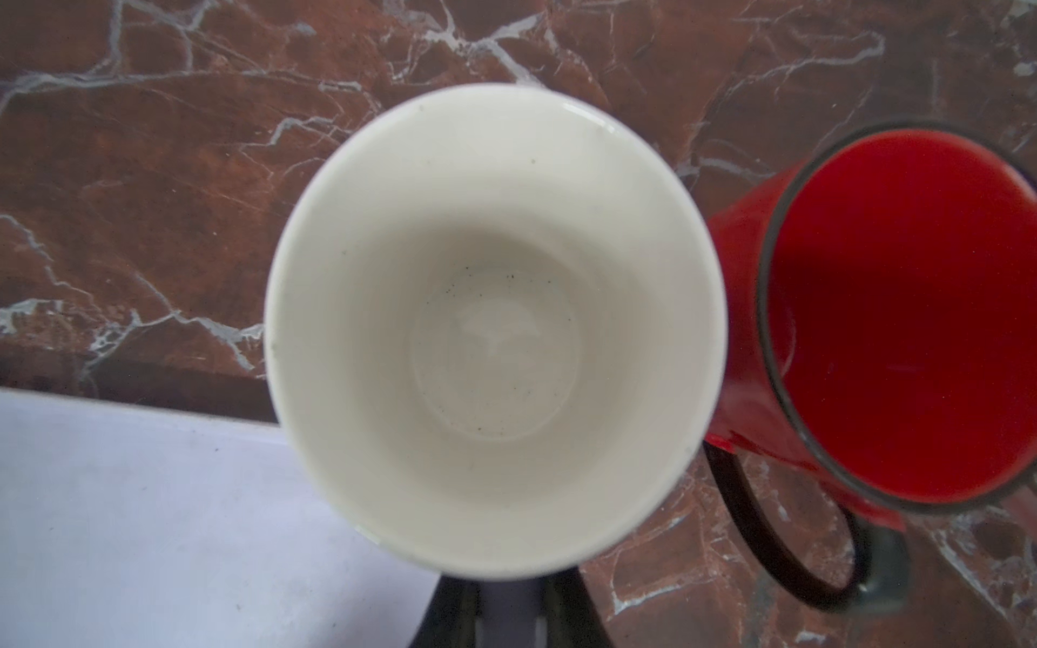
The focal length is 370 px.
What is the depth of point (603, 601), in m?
0.162
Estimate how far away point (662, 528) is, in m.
0.166
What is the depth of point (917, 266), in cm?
11.4
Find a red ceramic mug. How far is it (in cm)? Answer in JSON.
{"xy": [876, 250], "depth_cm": 12.2}
